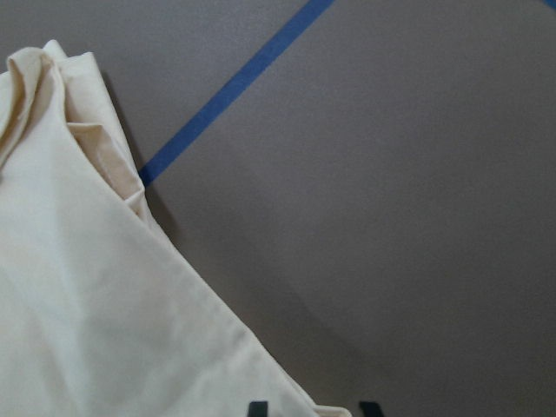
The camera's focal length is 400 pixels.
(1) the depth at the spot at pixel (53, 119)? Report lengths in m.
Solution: Around 0.202 m.
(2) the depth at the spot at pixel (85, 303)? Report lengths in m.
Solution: Around 0.184 m.
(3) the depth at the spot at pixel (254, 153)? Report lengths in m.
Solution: Around 0.199 m.
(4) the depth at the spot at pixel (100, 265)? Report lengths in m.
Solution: Around 0.185 m.
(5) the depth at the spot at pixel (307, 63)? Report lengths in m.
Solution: Around 0.200 m.
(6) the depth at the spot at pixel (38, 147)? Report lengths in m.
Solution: Around 0.205 m.
